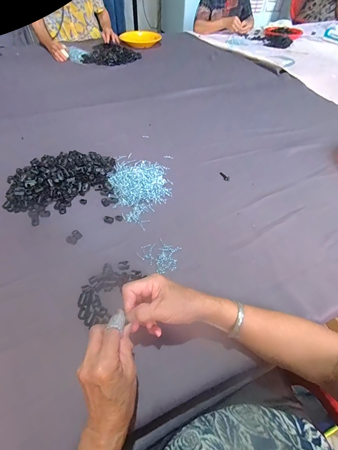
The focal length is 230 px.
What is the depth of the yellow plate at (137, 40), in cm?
142.1
